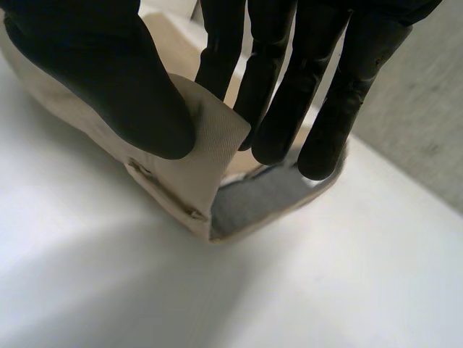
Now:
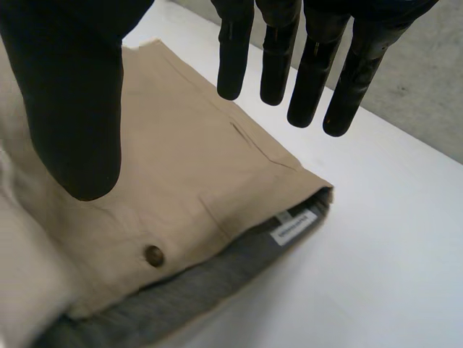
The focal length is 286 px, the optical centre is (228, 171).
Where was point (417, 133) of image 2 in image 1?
[446, 198]
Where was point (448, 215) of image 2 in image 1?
out of view
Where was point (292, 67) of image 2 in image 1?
[314, 108]
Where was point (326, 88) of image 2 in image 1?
[349, 134]
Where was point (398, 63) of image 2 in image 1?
[432, 120]
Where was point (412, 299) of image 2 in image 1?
out of view
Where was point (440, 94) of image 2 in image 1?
out of view
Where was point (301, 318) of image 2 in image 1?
out of view
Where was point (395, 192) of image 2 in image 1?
[450, 260]
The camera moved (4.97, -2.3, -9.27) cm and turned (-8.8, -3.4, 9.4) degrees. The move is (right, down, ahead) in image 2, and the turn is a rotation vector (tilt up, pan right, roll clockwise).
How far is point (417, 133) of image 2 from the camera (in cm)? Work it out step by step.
Match in image 1: (446, 198)
Lens distortion: small
Corrected for the turn = (446, 198) rotated by (8.8, 3.4, -9.4) degrees = (474, 115)
Disparity in x = 474 − 417 = 57 px
Pixels from centre = 474 − 228 = 246 px
Depth = (focal length × move right − pixels from centre × move ahead) ÷ disparity = (286 × 4.97 − 246 × (-9.27)) ÷ 57 = (1421.42 − (-2280.42)) ÷ 57 = 3701.84 ÷ 57 = 64.9 cm
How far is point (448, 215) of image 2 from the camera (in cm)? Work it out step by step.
Match in image 1: out of view, so can't triangulate
Estimated depth ≈ 43.4 cm
